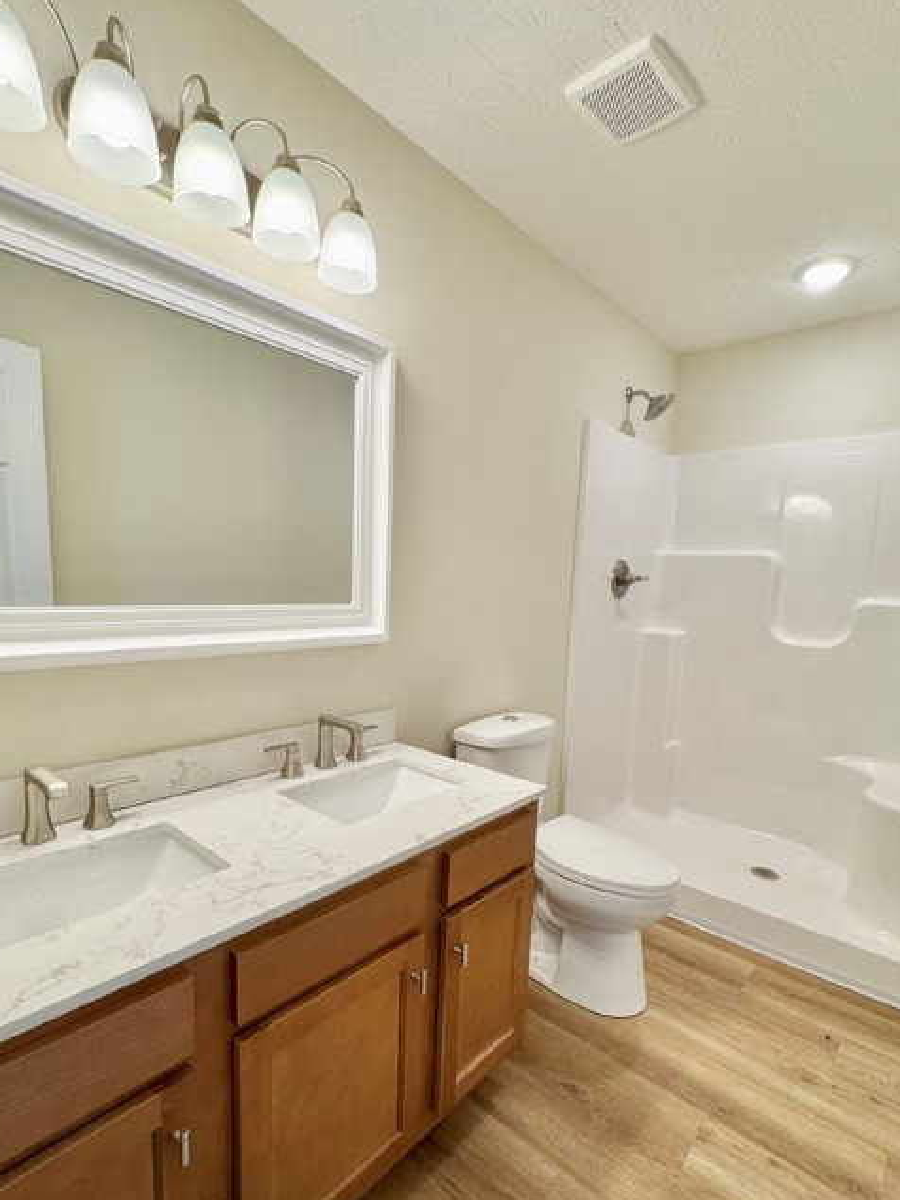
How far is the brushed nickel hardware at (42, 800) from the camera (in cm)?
101.5
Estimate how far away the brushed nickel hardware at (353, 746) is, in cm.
148.2
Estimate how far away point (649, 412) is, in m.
2.48
